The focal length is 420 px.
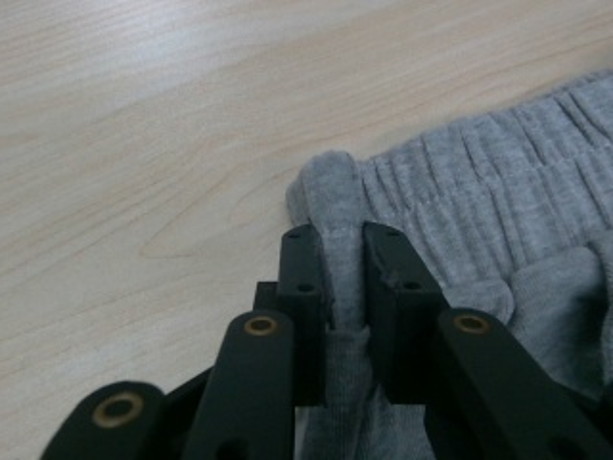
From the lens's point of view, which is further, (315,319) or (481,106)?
(481,106)

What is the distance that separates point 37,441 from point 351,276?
91 mm

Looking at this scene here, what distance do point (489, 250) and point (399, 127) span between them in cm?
5.3

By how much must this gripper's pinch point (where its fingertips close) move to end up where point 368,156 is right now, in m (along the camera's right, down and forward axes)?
(0.009, -0.029, 0.008)

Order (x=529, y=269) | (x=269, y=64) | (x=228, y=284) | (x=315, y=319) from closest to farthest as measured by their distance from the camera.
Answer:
1. (x=315, y=319)
2. (x=529, y=269)
3. (x=228, y=284)
4. (x=269, y=64)

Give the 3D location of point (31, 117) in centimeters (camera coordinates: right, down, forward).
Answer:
(-8.9, -3.7, 13.4)

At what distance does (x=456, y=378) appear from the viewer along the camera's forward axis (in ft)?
0.201

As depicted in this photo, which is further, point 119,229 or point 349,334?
point 119,229

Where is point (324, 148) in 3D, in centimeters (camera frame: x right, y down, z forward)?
(0.6, -2.6, 13.2)

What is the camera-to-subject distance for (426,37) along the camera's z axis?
14.6 cm

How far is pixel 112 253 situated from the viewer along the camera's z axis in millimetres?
121

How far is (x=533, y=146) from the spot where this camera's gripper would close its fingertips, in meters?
0.061

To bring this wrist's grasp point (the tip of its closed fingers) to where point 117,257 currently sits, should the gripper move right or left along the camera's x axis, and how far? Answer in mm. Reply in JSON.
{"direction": "left", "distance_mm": 65}

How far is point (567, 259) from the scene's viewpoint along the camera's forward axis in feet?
0.318

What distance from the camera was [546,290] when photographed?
95mm

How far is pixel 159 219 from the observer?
12.4cm

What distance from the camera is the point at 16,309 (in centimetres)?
11.6

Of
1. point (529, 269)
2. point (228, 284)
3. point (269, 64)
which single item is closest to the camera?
point (529, 269)

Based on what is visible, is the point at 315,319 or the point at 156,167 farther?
the point at 156,167

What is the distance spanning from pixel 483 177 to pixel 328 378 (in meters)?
0.065

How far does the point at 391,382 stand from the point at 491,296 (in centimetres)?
3.4

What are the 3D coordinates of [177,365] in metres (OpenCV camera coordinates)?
(-0.035, 0.036, 0.112)

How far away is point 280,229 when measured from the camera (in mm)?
118

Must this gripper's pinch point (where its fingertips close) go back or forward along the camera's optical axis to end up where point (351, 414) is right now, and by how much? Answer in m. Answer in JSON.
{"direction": "back", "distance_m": 0.026}

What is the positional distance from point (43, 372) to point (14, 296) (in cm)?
2.4

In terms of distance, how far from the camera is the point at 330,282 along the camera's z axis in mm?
95

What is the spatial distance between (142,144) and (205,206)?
3.0cm
